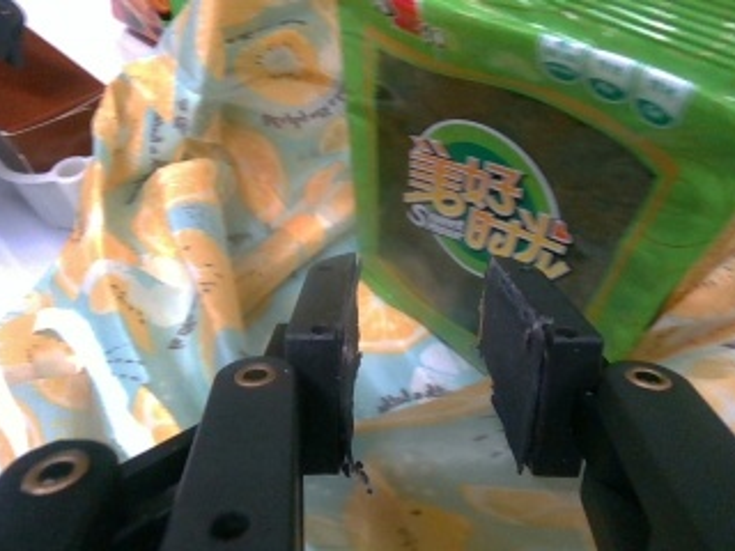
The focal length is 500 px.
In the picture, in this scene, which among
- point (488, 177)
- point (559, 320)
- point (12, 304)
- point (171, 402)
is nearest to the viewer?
point (559, 320)

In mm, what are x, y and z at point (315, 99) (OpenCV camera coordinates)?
(-25, -87, 246)

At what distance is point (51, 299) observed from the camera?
16.0cm

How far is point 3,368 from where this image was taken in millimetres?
160

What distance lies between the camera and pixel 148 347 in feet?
0.414

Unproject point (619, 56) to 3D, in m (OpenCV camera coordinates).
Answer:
(0.043, -0.037, 0.084)

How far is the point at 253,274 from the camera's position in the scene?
0.680ft

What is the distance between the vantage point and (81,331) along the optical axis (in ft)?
0.431

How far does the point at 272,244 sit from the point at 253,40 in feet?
0.284

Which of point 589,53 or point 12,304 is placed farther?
point 12,304

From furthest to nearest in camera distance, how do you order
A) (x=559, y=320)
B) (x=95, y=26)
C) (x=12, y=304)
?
(x=95, y=26) > (x=12, y=304) > (x=559, y=320)

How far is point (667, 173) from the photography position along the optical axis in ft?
0.301

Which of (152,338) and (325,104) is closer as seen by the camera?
(152,338)

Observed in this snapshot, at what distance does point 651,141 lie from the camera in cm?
9.0

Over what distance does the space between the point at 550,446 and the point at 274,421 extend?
0.147 feet

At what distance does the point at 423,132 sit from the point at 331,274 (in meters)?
0.061

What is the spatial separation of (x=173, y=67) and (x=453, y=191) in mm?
117

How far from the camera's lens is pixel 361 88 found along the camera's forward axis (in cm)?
14.4

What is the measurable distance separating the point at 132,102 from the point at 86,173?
33 millimetres

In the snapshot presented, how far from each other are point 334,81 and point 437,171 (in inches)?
4.56

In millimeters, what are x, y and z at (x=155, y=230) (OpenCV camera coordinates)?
(-72, -15, 170)

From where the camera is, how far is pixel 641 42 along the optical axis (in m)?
0.083

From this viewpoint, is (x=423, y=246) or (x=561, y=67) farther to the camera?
(x=423, y=246)
